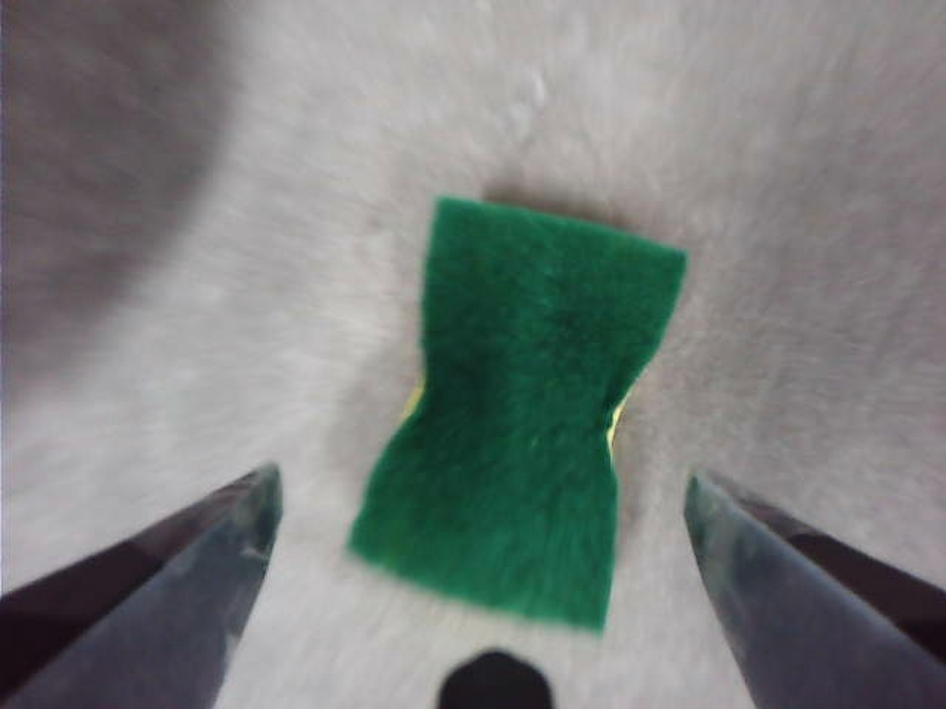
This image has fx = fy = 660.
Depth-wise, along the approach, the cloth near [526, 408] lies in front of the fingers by 0.036 m.
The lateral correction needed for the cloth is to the right.
